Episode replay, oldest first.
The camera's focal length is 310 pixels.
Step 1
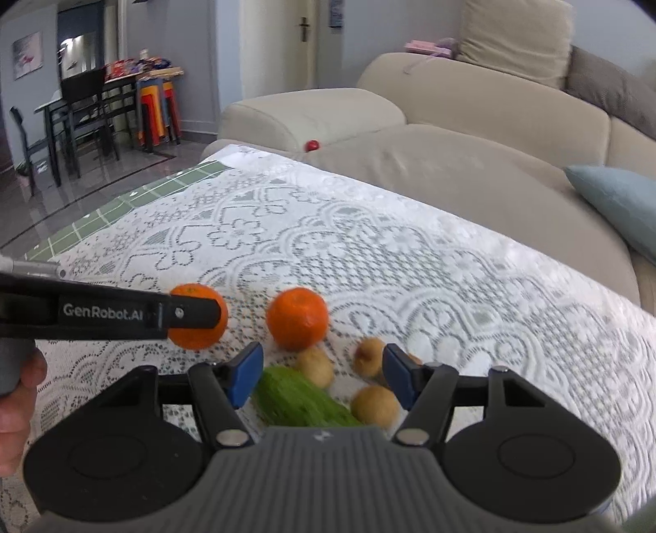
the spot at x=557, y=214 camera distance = 16.2 inches
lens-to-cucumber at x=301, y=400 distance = 5.8 inches
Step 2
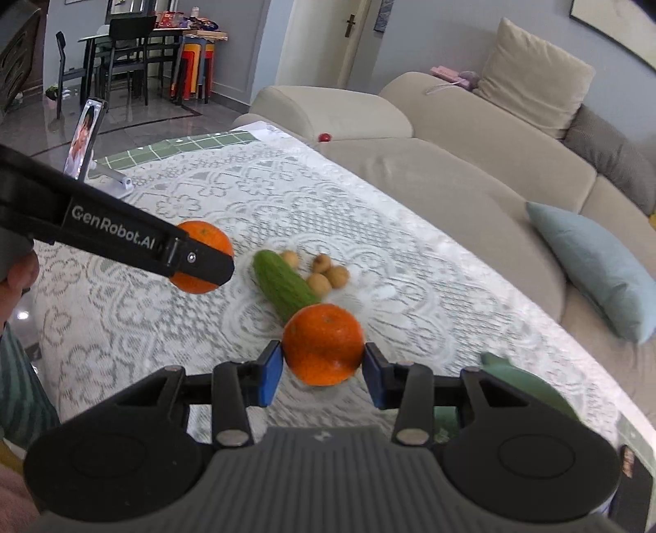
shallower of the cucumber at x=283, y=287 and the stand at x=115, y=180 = The cucumber
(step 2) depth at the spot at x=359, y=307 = 13.2 inches
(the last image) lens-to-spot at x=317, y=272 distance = 13.6 inches
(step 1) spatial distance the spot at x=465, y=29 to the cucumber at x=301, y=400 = 51.6 inches
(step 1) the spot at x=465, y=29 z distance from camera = 31.0 inches
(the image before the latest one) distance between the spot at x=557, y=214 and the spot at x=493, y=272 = 10.8 inches
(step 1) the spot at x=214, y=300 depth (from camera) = 7.0 inches
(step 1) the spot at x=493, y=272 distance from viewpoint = 11.5 inches
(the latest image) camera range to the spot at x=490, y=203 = 26.6 inches
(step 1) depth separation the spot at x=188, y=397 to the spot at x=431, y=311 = 6.6 inches
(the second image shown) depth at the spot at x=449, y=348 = 12.6 inches
